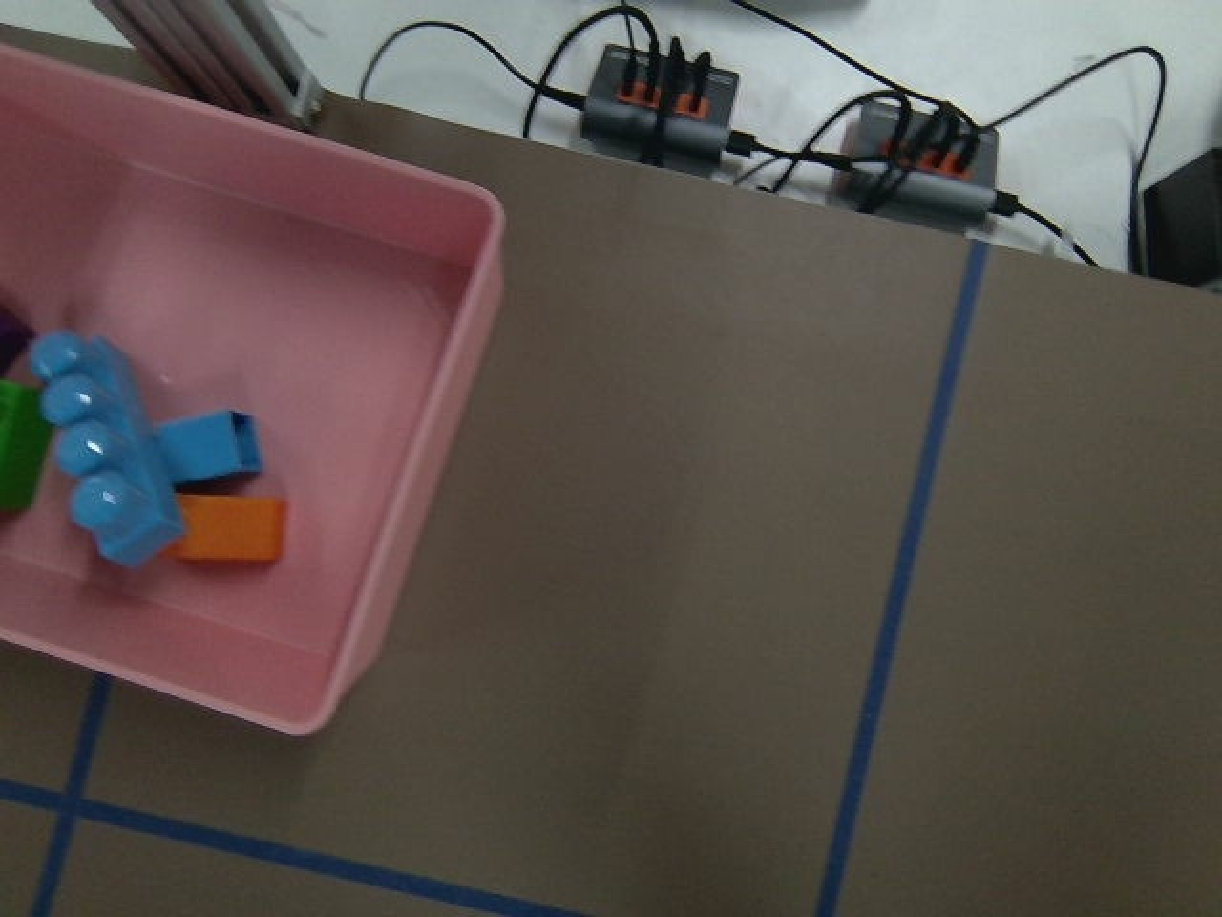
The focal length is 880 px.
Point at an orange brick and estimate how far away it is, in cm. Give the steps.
Position in the image: (226, 526)
Edge pixels: (224, 561), (228, 496)
Size in pixels = sqrt((228 - 224)^2 + (561 - 496)^2) = 65 px
True size: about 3.2 cm
Depth = focal length * true size / size in pixels = 880 * 3.2 / 65 = 43.3 cm
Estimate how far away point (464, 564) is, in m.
0.466
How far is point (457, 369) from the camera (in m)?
0.392
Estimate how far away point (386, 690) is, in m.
0.459
